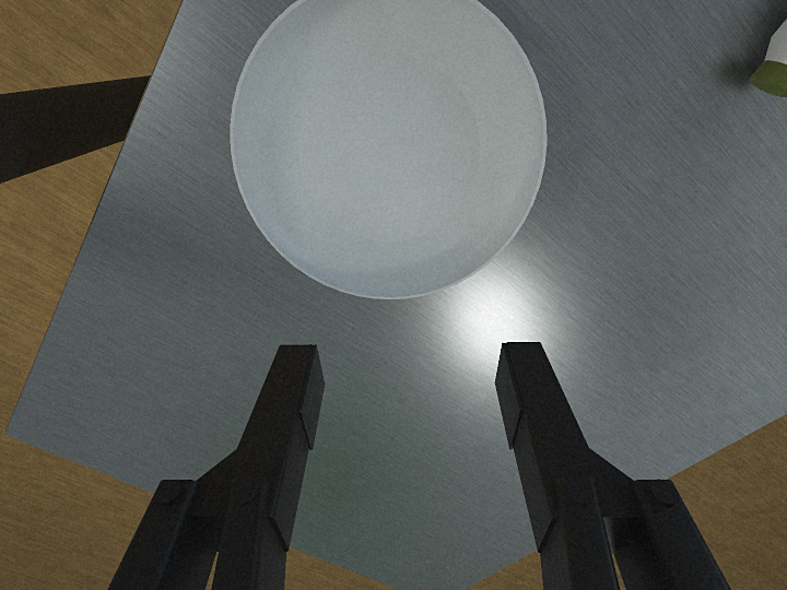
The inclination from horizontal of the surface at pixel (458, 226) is 20°.
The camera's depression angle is 59°.
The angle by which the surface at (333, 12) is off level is 35°.
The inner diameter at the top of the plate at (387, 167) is 25 cm.
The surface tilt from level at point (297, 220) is 25°.
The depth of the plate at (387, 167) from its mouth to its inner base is 3 cm.
